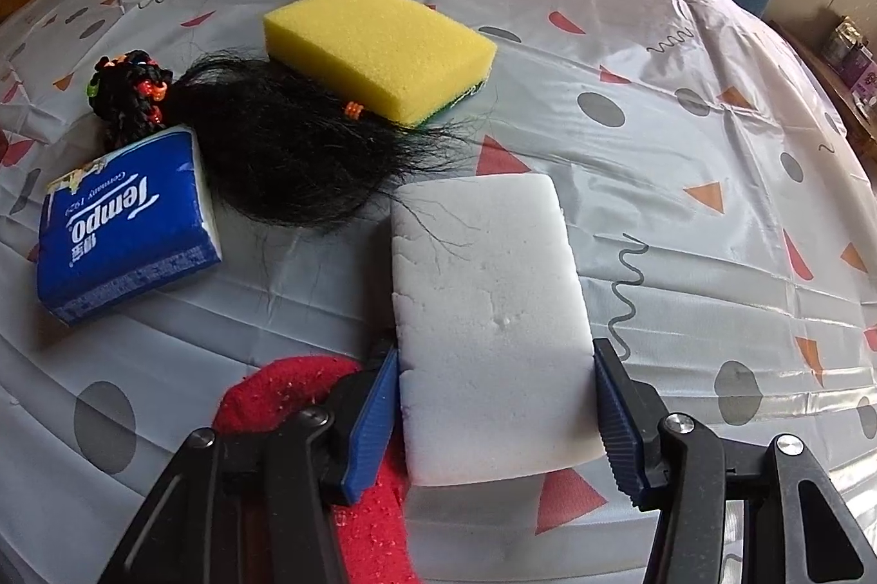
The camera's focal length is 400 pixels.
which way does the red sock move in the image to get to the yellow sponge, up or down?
Up
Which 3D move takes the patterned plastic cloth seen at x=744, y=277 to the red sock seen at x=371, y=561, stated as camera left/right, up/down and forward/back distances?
Left by 158 millimetres, down by 53 millimetres and back by 113 millimetres
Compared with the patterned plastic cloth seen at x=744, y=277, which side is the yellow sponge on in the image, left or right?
Left
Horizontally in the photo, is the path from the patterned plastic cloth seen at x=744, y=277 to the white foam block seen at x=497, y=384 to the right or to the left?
Left
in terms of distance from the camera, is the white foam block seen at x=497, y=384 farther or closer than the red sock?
Farther
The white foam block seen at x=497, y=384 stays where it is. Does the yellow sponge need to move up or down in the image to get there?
Down
